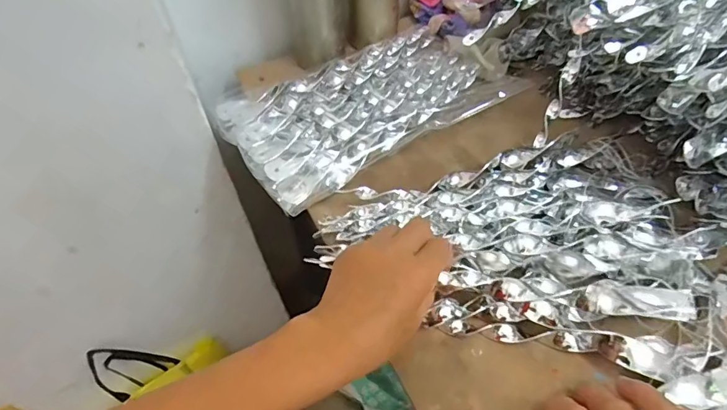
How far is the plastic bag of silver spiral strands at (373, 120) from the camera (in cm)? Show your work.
Edges: (284, 212), (525, 80)
Physical size ≈ 31.6 cm
Size in pixels = √((525 - 284)² + (212 - 80)²) = 275 px
Focal length ≈ 460 px
Depth = focal length · physical size / size in pixels = 460 · 31.6 / 275 = 52.9 cm
